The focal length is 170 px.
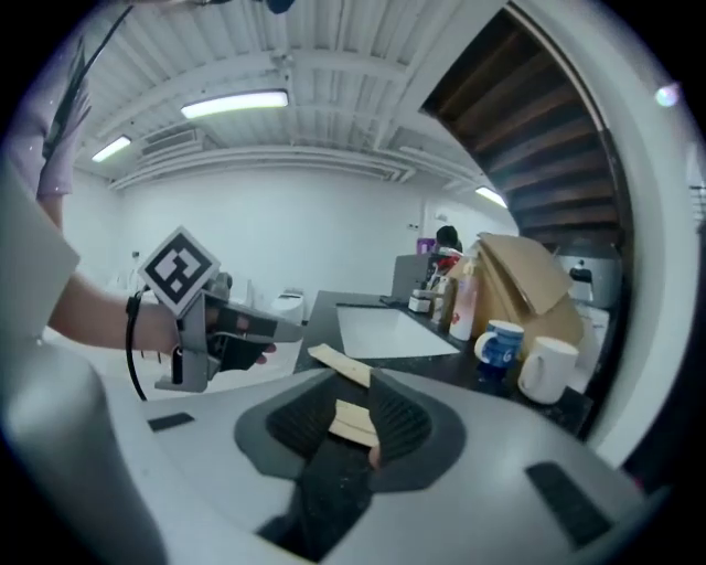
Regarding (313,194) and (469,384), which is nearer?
(469,384)

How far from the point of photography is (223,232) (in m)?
2.148

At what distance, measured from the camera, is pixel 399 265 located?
1.333m

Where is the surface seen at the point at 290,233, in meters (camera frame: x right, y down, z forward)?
(-0.964, -0.760, 2.354)

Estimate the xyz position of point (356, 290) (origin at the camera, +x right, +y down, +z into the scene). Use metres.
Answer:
(0.032, 0.110, 2.651)

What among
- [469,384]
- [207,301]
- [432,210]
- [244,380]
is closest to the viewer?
[207,301]

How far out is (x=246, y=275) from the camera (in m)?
2.307

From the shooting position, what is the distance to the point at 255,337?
164 mm

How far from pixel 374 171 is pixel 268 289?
248.6 cm

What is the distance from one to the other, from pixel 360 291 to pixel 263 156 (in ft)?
8.372

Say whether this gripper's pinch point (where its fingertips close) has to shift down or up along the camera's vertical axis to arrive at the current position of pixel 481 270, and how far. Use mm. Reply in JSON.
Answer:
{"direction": "up", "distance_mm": 90}

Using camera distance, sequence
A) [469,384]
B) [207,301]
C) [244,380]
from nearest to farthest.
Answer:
[207,301] → [469,384] → [244,380]

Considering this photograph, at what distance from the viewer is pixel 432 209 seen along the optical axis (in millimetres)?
2704

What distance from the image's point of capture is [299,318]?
7.502 feet

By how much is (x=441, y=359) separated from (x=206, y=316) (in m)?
0.403

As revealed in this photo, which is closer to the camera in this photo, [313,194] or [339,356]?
[339,356]

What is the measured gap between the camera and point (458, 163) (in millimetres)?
1951

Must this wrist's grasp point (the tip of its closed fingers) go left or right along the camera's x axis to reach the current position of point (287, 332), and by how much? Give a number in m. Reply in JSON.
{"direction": "left", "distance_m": 0.074}

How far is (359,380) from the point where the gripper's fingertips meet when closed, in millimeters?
149

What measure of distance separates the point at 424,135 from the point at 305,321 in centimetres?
315.5

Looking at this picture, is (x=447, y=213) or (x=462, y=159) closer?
(x=462, y=159)

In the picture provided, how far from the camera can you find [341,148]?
2194 mm

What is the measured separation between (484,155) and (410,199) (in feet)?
4.712

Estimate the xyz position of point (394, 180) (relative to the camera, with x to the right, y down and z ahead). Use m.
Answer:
(0.667, -1.750, 2.511)

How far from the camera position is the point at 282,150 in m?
1.820

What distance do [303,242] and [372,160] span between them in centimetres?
153.7

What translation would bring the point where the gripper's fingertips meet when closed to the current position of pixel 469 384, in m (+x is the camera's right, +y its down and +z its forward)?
(0.203, 0.119, 0.120)
